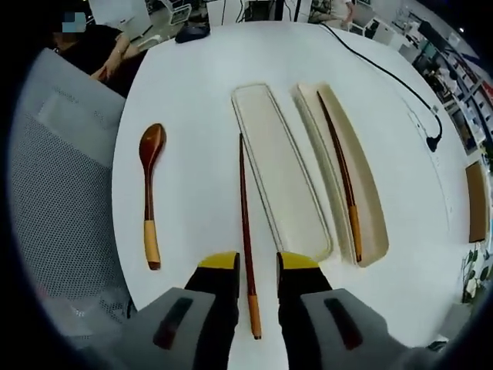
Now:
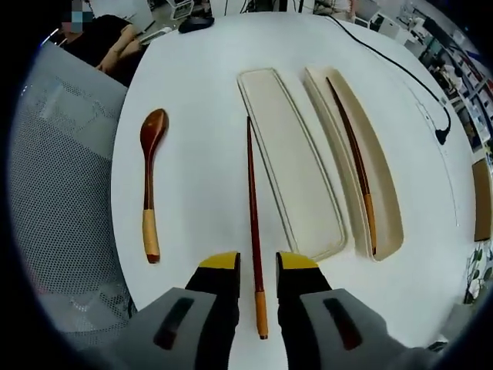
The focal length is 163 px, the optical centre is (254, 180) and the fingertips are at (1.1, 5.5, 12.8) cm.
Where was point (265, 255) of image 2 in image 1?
[256, 261]
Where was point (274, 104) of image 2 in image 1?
[265, 121]
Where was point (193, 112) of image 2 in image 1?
[189, 127]
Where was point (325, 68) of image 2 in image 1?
[317, 83]
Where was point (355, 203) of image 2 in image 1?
[340, 214]
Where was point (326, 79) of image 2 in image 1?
[316, 93]
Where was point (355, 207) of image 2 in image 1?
[340, 218]
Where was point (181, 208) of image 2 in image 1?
[179, 219]
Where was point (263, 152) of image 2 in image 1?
[254, 168]
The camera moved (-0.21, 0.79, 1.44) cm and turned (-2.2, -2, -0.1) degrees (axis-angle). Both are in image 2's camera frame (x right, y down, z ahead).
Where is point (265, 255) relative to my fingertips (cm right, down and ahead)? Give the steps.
Match in image 1: (256, 261)
Lens distortion: small
Corrected for the turn = (256, 261) rotated by (2.2, 2, 0.1) degrees = (261, 253)
Shift in x = 261 - 265 = -4 px, too small to triangulate
Estimated depth ~ 13.1 cm
Right of the camera ~ 1.0 cm
Down from the camera ~ 6.6 cm
From the fingertips = (right, down, depth) - fingertips = (1.0, 6.6, 13.1) - (1.1, 5.5, 12.8) = (-0.1, 1.1, 0.3) cm
Between the fingers? maybe
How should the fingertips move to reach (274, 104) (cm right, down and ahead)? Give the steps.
Match in image 1: (265, 121)
Lens distortion: too large to triangulate
Estimated depth ~ 17.4 cm
Right of the camera ~ 2.4 cm
Down from the camera ~ -8.8 cm
From the fingertips = (right, down, depth) - fingertips = (2.4, -8.8, 17.4) - (1.1, 5.5, 12.8) = (1.3, -14.3, 4.6) cm
Between the fingers? no
